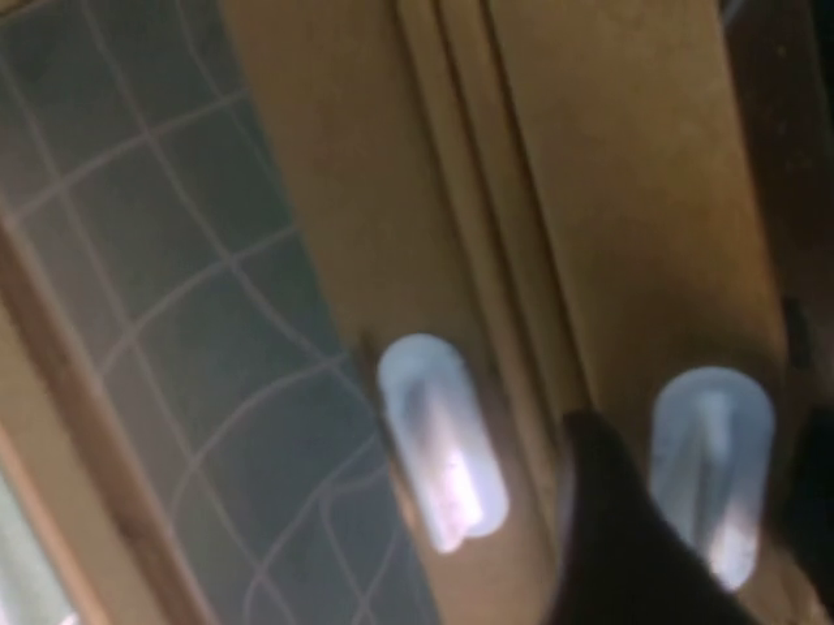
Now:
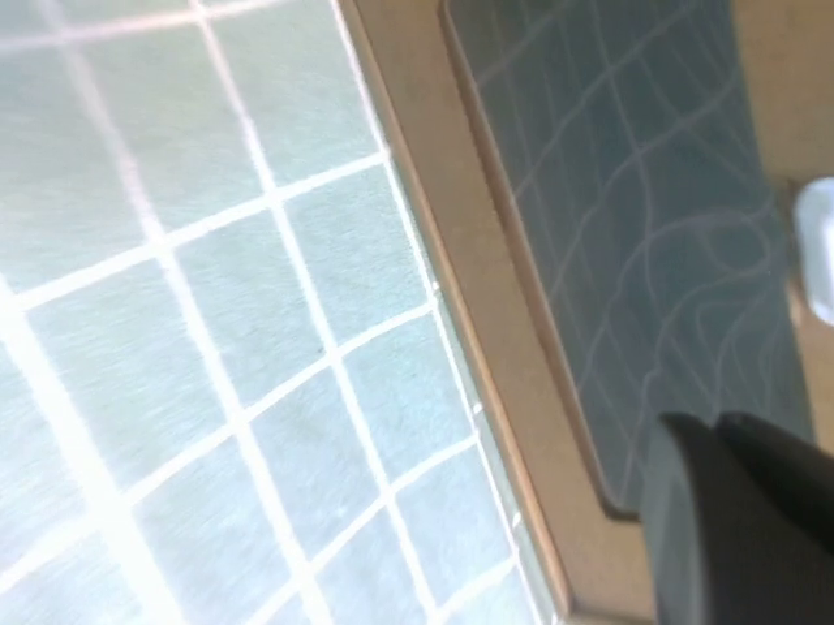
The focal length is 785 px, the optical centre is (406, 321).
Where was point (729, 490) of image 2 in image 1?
on the gripper
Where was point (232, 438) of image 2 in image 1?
out of view
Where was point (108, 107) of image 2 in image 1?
out of view
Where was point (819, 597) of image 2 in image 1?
on the gripper
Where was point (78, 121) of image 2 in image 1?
out of view
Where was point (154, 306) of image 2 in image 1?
out of view
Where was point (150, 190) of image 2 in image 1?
out of view
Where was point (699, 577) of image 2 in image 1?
on the gripper
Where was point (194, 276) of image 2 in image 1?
out of view
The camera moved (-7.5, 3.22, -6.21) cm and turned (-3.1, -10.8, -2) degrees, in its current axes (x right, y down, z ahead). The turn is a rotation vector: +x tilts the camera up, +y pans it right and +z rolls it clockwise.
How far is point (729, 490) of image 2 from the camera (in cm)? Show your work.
Same point in image 1: it moves with the camera, so can't triangulate
Estimated depth ≈ 8.6 cm
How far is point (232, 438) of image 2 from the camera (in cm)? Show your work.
Same point in image 1: out of view, so can't triangulate
Estimated depth ≈ 20.5 cm
